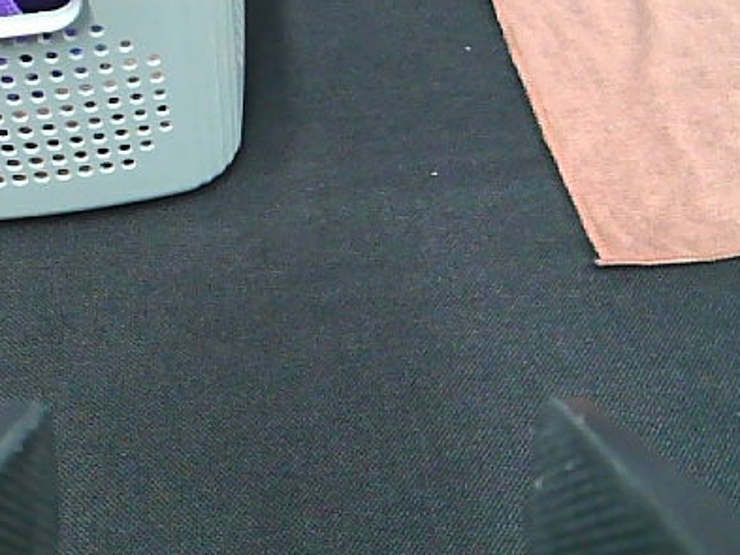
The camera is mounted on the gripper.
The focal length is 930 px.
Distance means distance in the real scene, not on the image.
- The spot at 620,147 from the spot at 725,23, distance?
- Around 13.3 centimeters, point to point.
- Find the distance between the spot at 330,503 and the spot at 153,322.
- roughly 11.8 centimeters
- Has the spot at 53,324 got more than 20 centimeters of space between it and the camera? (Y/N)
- Y
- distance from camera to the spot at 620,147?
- Maybe 50.7 centimeters.
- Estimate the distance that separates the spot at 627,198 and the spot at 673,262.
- 4.3 centimeters
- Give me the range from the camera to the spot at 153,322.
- Roughly 42.5 centimeters from the viewpoint.
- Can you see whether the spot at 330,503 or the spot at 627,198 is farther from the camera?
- The spot at 627,198 is further.
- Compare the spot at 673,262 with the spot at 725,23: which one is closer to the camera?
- That's the spot at 673,262.
